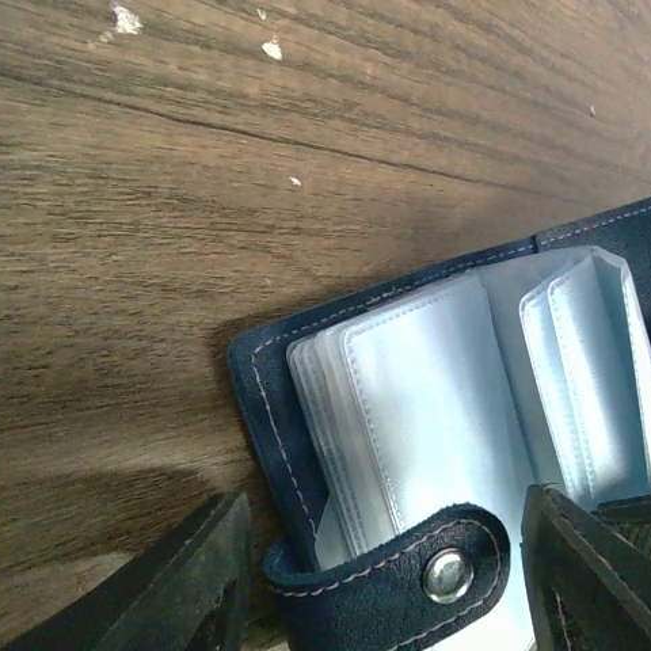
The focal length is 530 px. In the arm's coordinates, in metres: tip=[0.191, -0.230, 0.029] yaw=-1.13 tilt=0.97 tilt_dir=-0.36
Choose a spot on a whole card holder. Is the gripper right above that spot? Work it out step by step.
Whole card holder: pixel (343, 606)
Where the gripper would land: (387, 523)
Offset right in the image: about -0.013 m
Offset up in the image: about -0.011 m
Image right, in the arm's axes = (cos(yaw), sin(yaw)) = (cos(-1.13), sin(-1.13)) = (0.427, -0.904)
Image up, in the arm's axes = (-sin(yaw), cos(yaw)) = (0.904, 0.427)
Move = offset right * image right + offset up * image up = -0.013 * (0.427, -0.904) + (-0.011) * (0.904, 0.427) = (-0.015, 0.007) m
Target = tip + move = (0.191, -0.230) + (-0.015, 0.007) = (0.176, -0.223) m
Distance to move = sqrt((-0.015)^2 + 0.007^2) = 0.017 m
Lined up (within 0.02 m)? 0.017 < 0.02, so yes
